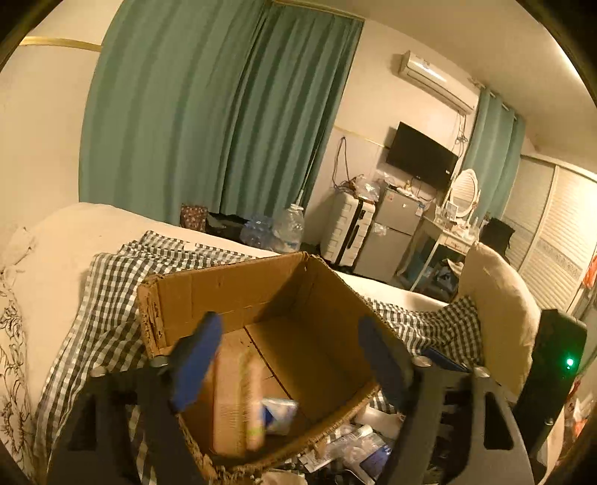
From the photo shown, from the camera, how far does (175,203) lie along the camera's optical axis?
1172 mm

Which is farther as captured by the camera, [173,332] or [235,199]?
[235,199]

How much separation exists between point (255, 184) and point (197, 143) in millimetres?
719

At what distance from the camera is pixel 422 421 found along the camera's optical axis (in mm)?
38

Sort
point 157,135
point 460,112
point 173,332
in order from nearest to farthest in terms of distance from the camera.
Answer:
point 173,332
point 157,135
point 460,112

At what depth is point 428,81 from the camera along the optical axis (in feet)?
4.71

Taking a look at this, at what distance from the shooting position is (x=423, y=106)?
5.398 ft

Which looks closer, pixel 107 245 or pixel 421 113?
pixel 107 245

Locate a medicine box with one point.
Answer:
(233, 403)

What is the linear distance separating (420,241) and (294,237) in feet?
4.24

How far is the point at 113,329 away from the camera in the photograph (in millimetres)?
245

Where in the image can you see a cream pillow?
(496, 310)

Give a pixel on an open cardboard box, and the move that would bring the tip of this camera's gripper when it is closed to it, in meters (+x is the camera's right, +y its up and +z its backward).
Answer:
[261, 295], offset (-0.043, -0.026, -0.219)

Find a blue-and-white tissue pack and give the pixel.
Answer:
(278, 409)

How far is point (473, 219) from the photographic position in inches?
85.24

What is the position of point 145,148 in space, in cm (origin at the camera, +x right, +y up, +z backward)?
(-63.0, 46.8, -78.0)

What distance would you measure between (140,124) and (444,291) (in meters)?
2.26

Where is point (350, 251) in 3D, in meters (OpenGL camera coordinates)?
(0.484, 0.036, -1.812)

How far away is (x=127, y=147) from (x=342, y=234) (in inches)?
59.98

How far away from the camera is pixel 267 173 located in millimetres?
2007

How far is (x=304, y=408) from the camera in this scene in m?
0.27
